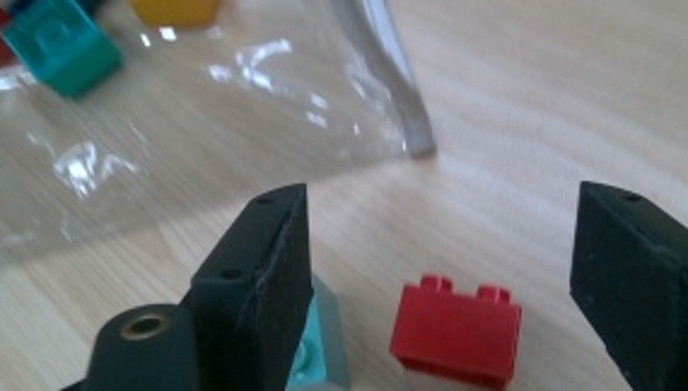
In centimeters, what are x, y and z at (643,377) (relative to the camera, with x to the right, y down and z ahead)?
(4.6, 2.8, 7.6)

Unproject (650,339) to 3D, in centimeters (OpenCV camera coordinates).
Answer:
(4.6, 2.2, 7.4)

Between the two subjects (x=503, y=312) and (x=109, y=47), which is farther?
(x=109, y=47)

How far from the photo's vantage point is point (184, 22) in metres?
0.243

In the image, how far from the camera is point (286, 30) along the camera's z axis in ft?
0.766

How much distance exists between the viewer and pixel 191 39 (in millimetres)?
243

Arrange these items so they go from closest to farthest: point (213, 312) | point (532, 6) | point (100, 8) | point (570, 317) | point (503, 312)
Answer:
1. point (213, 312)
2. point (503, 312)
3. point (570, 317)
4. point (532, 6)
5. point (100, 8)

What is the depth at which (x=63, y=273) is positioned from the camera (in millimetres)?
205

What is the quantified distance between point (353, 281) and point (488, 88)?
3.55 inches

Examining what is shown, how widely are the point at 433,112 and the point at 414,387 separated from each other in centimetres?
10.0

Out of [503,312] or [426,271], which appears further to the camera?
[426,271]

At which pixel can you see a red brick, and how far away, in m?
(455,331), 0.133 m

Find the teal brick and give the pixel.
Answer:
(315, 346)

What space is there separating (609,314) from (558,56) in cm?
13.9

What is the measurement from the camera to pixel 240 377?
7.4 cm

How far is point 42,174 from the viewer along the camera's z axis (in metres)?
0.227

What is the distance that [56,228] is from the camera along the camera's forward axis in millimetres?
214

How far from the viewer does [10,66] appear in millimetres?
261

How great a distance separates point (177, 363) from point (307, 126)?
15.3 cm
